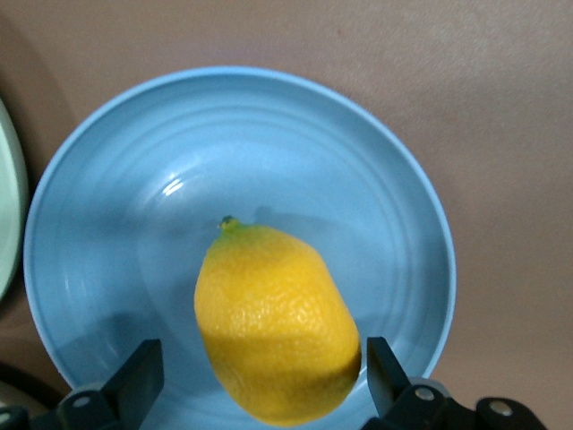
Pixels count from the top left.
Input: is the blue plate at (201, 145) too far away for the fingertips if they can only reach 4cm?
a) No b) Yes
Output: b
Input: Which is farther from the tips of the gripper's fingers, the mint-green plate at (12, 167) or the lemon?
a) the lemon b) the mint-green plate
Output: b
